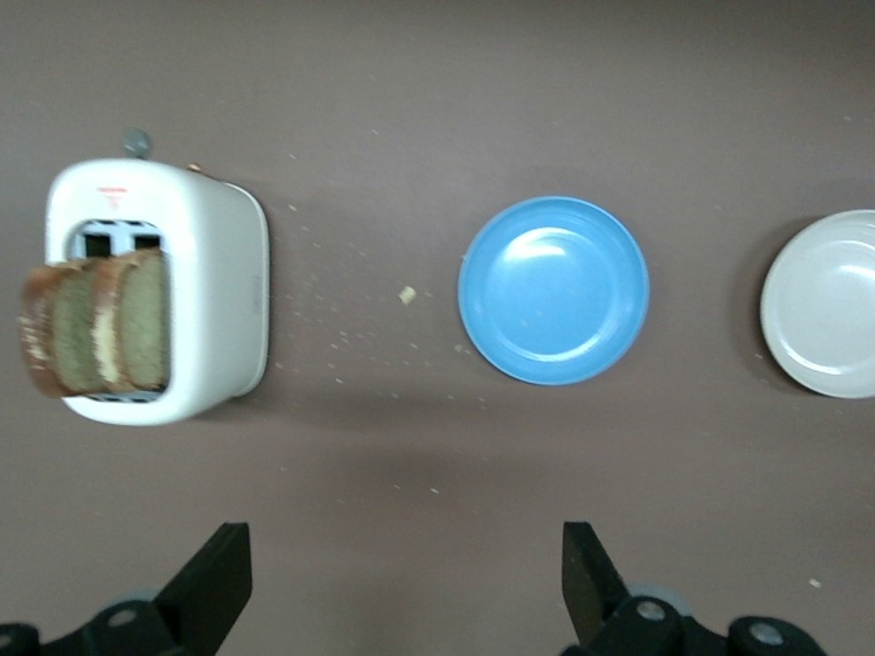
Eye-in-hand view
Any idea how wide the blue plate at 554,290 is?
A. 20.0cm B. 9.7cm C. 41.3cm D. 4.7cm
A
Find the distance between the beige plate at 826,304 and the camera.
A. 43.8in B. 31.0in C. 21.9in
C
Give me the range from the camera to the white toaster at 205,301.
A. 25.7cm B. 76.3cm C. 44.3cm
C
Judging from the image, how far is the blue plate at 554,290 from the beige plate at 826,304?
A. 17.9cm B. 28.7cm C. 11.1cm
B
